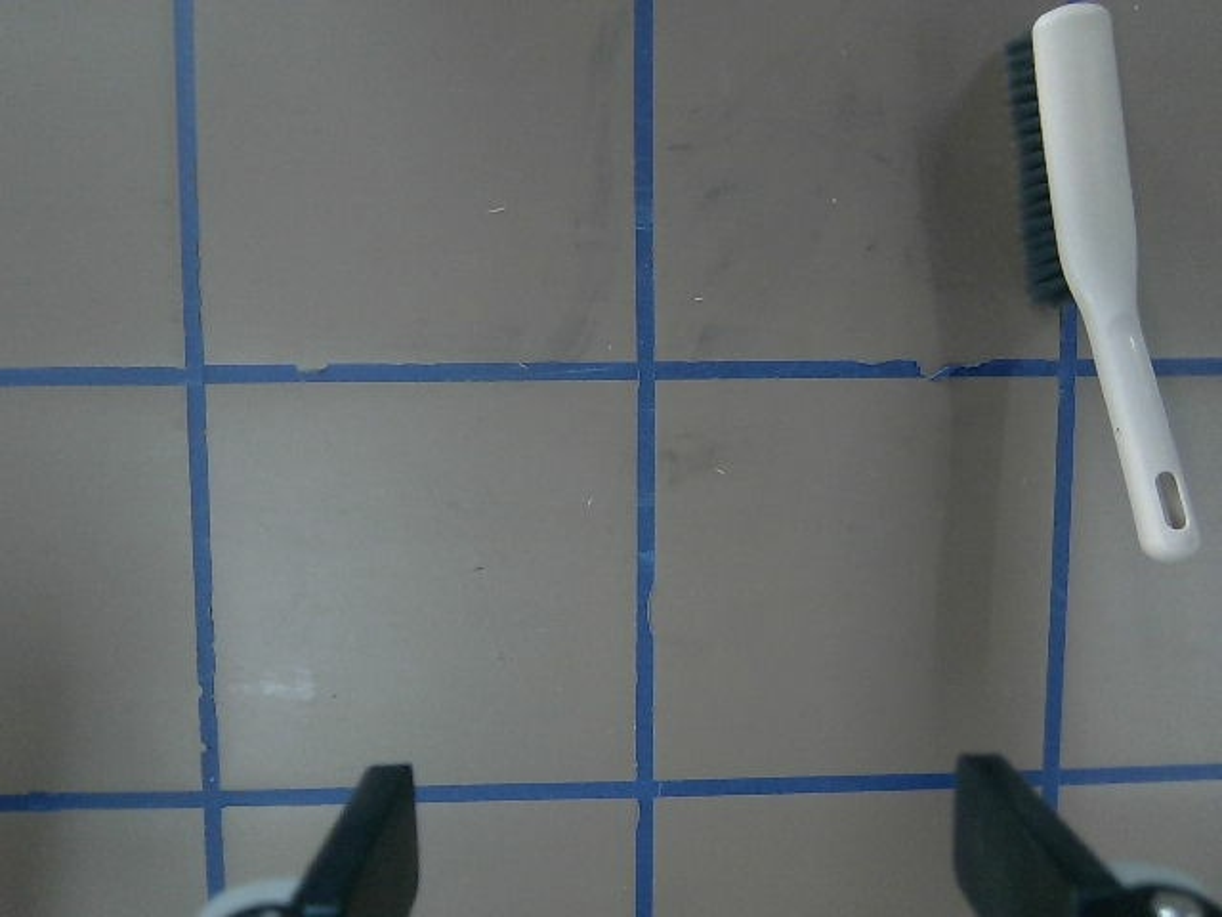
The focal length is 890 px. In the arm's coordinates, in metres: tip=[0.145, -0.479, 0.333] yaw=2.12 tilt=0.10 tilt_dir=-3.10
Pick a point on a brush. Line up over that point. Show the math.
Brush: at (1079, 228)
Spot straight below the gripper: (613, 554)
Offset right in the image ~ 0.232 m
Offset up in the image ~ 0.164 m
Image right, in the arm's axes = (cos(yaw), sin(yaw)) = (cos(2.12), sin(2.12)) = (-0.522, 0.853)
Image up, in the arm's axes = (-sin(yaw), cos(yaw)) = (-0.853, -0.522)
Move = offset right * image right + offset up * image up = 0.232 * (-0.522, 0.853) + 0.164 * (-0.853, -0.522) = (-0.261, 0.112) m
New position = tip + move = (0.145, -0.479) + (-0.261, 0.112) = (-0.116, -0.367) m
Length of the move = sqrt((-0.261)**2 + 0.112**2) = 0.284 m
Lined up before the move (within 0.02 m)? 0.284 >= 0.02, so no
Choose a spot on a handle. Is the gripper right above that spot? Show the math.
Handle: at (1165, 516)
Spot straight below the gripper: (613, 554)
Offset right in the image ~ 0.261 m
Offset up in the image ~ 0.022 m
Image right, in the arm's axes = (cos(yaw), sin(yaw)) = (cos(2.12), sin(2.12)) = (-0.522, 0.853)
Image up, in the arm's axes = (-sin(yaw), cos(yaw)) = (-0.853, -0.522)
Move = offset right * image right + offset up * image up = 0.261 * (-0.522, 0.853) + 0.022 * (-0.853, -0.522) = (-0.155, 0.211) m
New position = tip + move = (0.145, -0.479) + (-0.155, 0.211) = (-0.010, -0.268) m
Length of the move = sqrt((-0.155)**2 + 0.211**2) = 0.262 m
Lined up (within 0.02 m)? 0.262 >= 0.02, so no
